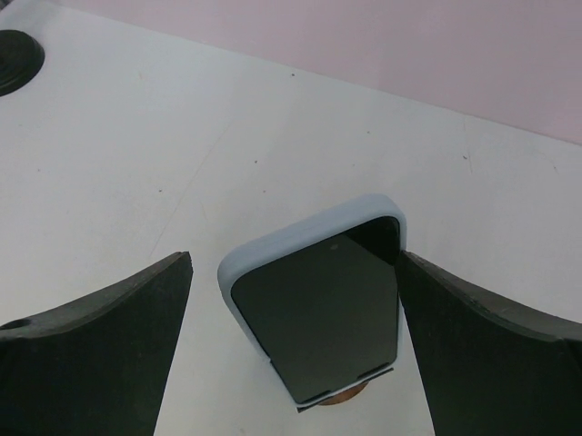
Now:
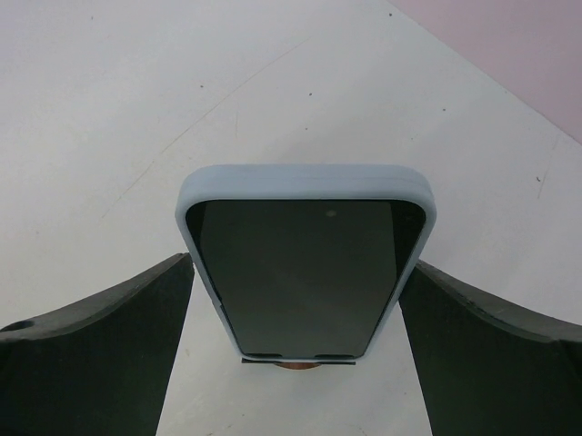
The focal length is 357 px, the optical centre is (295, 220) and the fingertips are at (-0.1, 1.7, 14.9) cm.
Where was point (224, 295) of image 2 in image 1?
[271, 351]
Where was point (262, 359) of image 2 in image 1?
[315, 401]
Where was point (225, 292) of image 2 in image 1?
[271, 348]
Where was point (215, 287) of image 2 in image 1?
[261, 345]
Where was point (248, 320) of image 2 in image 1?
[295, 368]
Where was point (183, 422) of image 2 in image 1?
out of view
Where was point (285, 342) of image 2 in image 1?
[330, 378]
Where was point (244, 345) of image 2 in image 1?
[296, 395]
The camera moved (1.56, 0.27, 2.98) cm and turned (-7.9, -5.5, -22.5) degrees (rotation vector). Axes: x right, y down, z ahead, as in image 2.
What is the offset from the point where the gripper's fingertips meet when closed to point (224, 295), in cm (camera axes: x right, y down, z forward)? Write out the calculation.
Same point in image 1: (271, 351)
Lens distortion: small
Corrected for the turn = (271, 351) rotated by (7.9, 5.5, 22.5) degrees = (268, 286)
Shift in x = 268 - 224 = 44 px
Pixels from centre = 268 - 295 = -27 px
Depth = (focal length * move right - pixels from centre * move ahead) / shift = (357 * 1.56 - (-27) * 2.98) / 44 = (556.92 - (-80.46)) / 44 = 637.38 / 44 = 14.5 cm
Right of the camera = (x - centre x) * depth / focal length = (224 - 295) * 14.5 / 357 = -2.9 cm
Down from the camera = (y - centre y) * depth / focal length = (295 - 220) * 14.5 / 357 = 3.0 cm
From the fingertips = (right, down, depth) - fingertips = (-2.9, 3.0, 14.5) - (-0.1, 1.7, 14.9) = (-2.8, 1.3, -0.4) cm
Between the fingers? maybe
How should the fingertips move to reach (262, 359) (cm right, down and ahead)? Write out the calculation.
Same point in image 1: (315, 401)
Lens distortion: small
Corrected for the turn = (315, 401) rotated by (7.9, 5.5, 22.5) degrees = (289, 345)
Shift in x = 289 - 262 = 27 px
Pixels from centre = 289 - 295 = -6 px
Depth = (focal length * move right - pixels from centre * move ahead) / shift = (357 * 1.56 - (-6) * 2.98) / 27 = (556.92 - (-17.88)) / 27 = 574.8 / 27 = 21.3 cm
Right of the camera = (x - centre x) * depth / focal length = (262 - 295) * 21.3 / 357 = -2.0 cm
Down from the camera = (y - centre y) * depth / focal length = (359 - 220) * 21.3 / 357 = 8.3 cm
From the fingertips = (right, down, depth) - fingertips = (-2.0, 8.3, 21.3) - (-0.1, 1.7, 14.9) = (-1.9, 6.6, 6.4) cm
Between the fingers? no
